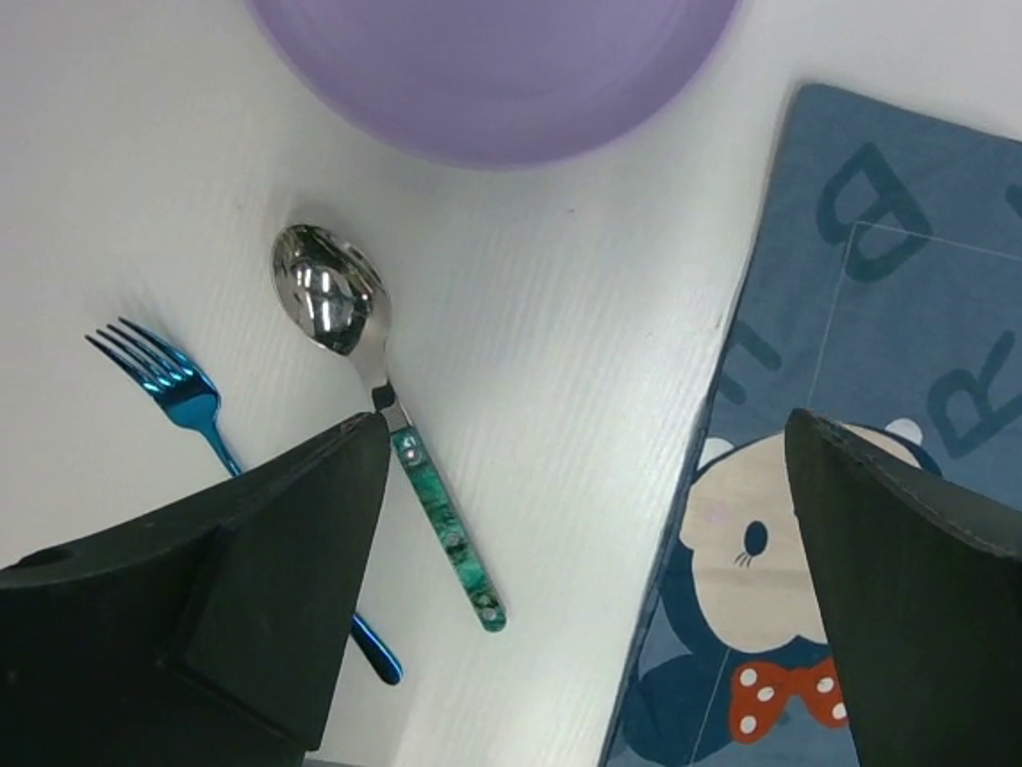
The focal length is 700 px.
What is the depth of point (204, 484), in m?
0.310
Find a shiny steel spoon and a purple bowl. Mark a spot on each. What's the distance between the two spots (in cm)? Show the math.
Shiny steel spoon: at (330, 289), depth ≈ 27.3 cm
Purple bowl: at (477, 36), depth ≈ 28.2 cm
Offset in the image plane ≈ 11.8 cm
Depth offset = 28.2 - 27.3 = 0.9 cm
Distance = sqrt(offset in the image plane^2 + depth offset^2) = sqrt(11.8^2 + 0.9^2) = 11.8 cm
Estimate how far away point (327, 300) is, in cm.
27.4
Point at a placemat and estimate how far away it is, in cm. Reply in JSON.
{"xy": [940, 298], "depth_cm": 33.6}
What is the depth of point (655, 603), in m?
0.354
